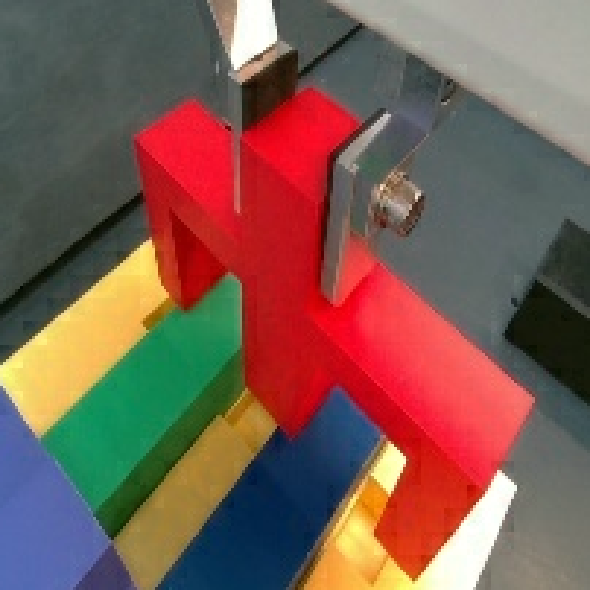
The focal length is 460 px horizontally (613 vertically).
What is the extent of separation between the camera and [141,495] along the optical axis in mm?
204

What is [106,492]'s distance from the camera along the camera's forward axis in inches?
7.08

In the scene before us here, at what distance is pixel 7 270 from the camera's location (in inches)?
12.10

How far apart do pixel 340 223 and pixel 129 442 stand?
0.13m

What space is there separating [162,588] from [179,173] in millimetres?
117

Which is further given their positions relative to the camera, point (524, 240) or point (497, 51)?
point (524, 240)

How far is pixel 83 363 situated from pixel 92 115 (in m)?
0.17

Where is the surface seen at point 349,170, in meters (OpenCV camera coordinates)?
(0.012, -0.022, 0.109)

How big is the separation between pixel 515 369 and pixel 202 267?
24.0 cm

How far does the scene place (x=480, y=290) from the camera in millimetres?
372

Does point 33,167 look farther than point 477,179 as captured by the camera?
No

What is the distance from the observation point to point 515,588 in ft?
0.85

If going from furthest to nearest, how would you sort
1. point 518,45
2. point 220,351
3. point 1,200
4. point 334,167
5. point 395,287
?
1. point 1,200
2. point 220,351
3. point 395,287
4. point 334,167
5. point 518,45

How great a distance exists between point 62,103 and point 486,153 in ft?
1.26

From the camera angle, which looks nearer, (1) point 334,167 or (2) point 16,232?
(1) point 334,167

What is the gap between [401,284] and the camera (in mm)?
152

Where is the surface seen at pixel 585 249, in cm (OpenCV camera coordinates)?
(22.3, -2.6, 36.2)

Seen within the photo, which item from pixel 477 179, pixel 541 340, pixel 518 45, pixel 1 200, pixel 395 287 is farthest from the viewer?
pixel 477 179

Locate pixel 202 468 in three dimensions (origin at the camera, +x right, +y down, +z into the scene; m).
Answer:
(-0.045, 0.063, 0.217)

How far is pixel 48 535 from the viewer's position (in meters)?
0.12

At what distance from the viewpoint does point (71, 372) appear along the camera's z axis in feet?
0.77

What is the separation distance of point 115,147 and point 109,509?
0.24 m

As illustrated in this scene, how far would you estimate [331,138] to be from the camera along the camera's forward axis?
0.13 meters
